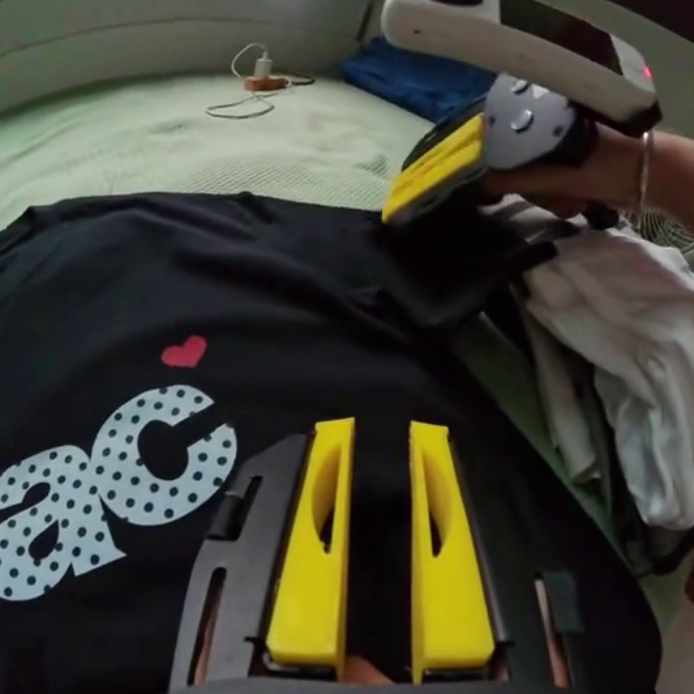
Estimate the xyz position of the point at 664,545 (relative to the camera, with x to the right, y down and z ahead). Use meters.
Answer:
(0.292, 0.163, 0.218)

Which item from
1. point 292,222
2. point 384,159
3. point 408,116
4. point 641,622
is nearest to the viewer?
point 641,622

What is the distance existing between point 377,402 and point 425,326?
80 mm

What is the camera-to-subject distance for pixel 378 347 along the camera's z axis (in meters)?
0.33

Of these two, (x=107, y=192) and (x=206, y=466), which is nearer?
(x=206, y=466)

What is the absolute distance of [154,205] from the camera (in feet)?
1.38

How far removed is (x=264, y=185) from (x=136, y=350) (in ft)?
1.15

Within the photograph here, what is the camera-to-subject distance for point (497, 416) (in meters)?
0.30

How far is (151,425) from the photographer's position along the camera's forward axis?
24.9 cm

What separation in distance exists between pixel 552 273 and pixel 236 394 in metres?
0.28

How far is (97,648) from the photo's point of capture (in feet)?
0.46

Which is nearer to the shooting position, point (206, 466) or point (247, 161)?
point (206, 466)

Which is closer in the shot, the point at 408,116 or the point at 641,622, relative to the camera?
the point at 641,622

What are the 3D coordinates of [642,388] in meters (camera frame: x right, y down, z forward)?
(0.230, 0.018, 0.229)

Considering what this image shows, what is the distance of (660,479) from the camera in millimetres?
204

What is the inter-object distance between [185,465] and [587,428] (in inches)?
13.70

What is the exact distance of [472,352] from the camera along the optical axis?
1.173 feet

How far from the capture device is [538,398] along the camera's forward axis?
1.123 ft

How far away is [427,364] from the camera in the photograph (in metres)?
0.33

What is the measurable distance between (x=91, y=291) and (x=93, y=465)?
0.18 meters

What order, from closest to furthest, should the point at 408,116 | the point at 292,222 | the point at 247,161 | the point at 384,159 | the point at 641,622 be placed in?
the point at 641,622 < the point at 292,222 < the point at 247,161 < the point at 384,159 < the point at 408,116

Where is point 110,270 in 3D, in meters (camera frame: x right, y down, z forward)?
(-0.241, -0.090, 0.341)

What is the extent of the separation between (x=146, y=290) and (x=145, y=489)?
0.647 ft
